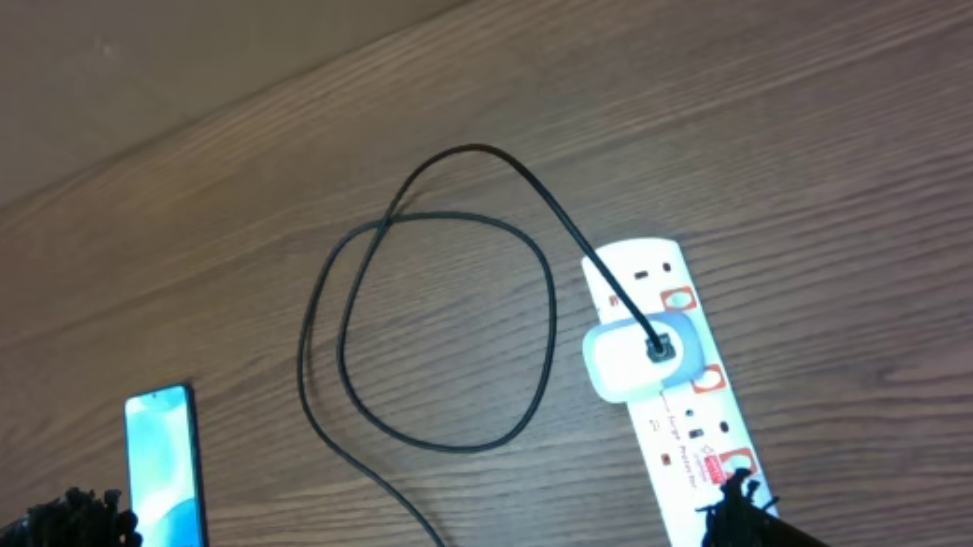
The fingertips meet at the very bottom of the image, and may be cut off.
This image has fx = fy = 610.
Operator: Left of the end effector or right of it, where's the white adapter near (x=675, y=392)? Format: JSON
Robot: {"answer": "right"}
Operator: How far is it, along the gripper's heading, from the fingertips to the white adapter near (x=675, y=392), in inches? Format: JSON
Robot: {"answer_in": 10.2}
